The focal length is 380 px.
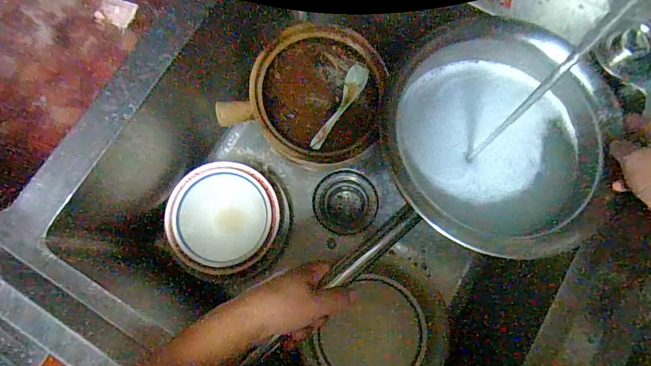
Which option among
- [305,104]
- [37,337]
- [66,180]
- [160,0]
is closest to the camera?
[37,337]

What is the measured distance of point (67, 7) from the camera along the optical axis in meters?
0.574

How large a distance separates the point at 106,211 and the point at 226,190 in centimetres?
18.4

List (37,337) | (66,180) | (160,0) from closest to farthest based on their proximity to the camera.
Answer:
(37,337)
(66,180)
(160,0)

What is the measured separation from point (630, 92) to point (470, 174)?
199 mm

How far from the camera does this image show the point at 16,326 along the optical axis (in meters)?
0.368

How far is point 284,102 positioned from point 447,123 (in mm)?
281

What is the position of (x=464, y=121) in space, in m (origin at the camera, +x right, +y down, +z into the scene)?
(0.172, -0.076, 0.464)

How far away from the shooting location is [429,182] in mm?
454

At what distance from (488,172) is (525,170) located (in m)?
0.042

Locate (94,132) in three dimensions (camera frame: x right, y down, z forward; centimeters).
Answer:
(-25.5, -5.5, 41.5)

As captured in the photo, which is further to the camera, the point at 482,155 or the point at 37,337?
the point at 482,155

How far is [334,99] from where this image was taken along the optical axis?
2.103 ft

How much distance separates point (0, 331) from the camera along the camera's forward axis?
1.224 ft

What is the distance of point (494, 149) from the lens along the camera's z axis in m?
0.455

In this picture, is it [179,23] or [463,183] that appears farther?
[179,23]

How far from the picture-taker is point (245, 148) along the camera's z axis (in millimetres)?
652

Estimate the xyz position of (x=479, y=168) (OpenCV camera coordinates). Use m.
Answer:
(0.186, -0.018, 0.454)

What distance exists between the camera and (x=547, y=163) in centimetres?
44.6

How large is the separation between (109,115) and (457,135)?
405 mm

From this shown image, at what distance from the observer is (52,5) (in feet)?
1.839

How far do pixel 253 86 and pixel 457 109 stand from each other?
0.297m
